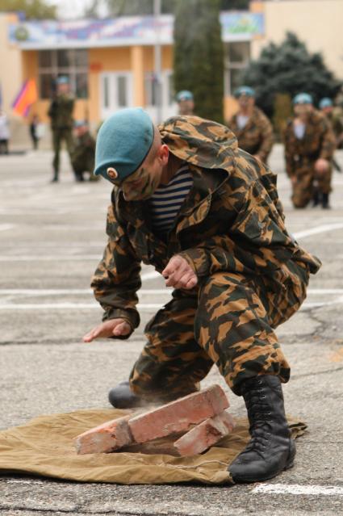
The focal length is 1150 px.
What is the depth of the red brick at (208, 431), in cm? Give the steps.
Opposite edges: (177, 453), (231, 416)
True size: about 24.6 cm
Apparent size = sqrt((231 - 177)^2 + (453 - 416)^2) = 65 px
Distance = focal length * true size / apparent size = 1150 * 24.6 / 65 = 435.2 cm
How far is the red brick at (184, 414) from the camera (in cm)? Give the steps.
Opposite edges: (131, 434), (227, 397)
True size: about 39.4 cm
Apparent size = sqrt((227 - 131)^2 + (434 - 397)^2) = 103 px
Distance = focal length * true size / apparent size = 1150 * 39.4 / 103 = 439.9 cm
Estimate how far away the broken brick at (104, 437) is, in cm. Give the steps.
Opposite edges: (76, 448), (129, 429)
True size: about 21.5 cm
Apparent size = sqrt((129 - 76)^2 + (448 - 429)^2) = 56 px
Distance = focal length * true size / apparent size = 1150 * 21.5 / 56 = 441.5 cm
